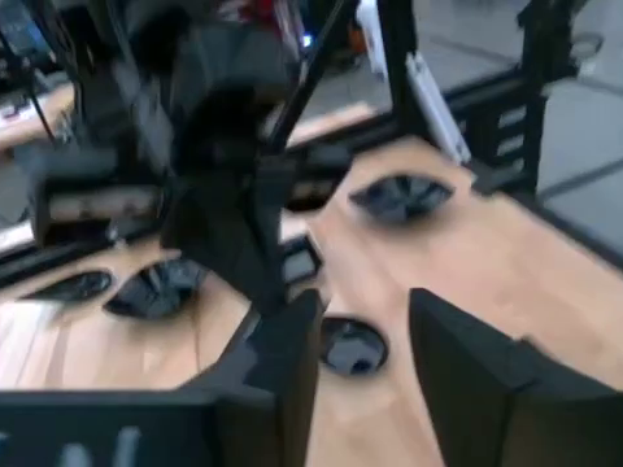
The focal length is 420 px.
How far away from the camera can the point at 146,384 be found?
347mm

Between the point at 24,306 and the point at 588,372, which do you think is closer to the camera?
the point at 588,372

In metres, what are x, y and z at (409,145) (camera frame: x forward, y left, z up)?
(0.569, -0.134, 0.119)

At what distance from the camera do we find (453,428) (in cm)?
7.7

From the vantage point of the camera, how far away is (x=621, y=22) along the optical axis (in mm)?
3001

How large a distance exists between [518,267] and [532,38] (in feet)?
1.325

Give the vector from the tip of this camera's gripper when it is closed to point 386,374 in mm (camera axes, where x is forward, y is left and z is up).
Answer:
(187, -39, -80)

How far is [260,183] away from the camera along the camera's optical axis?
0.760ft

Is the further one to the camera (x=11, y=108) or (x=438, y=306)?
(x=11, y=108)

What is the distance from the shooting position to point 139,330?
1.325ft

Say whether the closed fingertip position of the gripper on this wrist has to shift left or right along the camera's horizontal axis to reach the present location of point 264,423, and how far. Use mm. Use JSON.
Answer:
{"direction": "left", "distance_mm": 21}

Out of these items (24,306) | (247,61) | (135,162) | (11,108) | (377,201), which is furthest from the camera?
(11,108)

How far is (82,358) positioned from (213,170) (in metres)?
0.276

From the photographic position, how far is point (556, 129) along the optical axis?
2.010m

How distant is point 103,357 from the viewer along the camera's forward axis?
0.385m

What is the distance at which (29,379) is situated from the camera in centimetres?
38.7

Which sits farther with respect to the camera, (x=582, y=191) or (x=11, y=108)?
(x=11, y=108)

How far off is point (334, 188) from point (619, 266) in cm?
23.3

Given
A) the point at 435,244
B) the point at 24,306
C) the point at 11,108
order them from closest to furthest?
the point at 435,244, the point at 24,306, the point at 11,108

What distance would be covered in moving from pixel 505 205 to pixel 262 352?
402 millimetres

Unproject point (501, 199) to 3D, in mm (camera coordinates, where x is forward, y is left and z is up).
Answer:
(424, -196, 35)

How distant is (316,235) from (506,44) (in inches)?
125.00

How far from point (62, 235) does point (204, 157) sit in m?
0.080

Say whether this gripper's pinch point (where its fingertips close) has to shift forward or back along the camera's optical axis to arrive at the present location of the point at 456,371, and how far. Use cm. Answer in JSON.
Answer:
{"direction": "back", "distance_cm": 3.5}

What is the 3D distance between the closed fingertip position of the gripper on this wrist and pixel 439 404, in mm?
32

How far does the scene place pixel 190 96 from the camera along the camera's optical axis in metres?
0.203

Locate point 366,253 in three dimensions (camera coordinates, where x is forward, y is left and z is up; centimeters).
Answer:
(40.9, -5.4, -2.0)
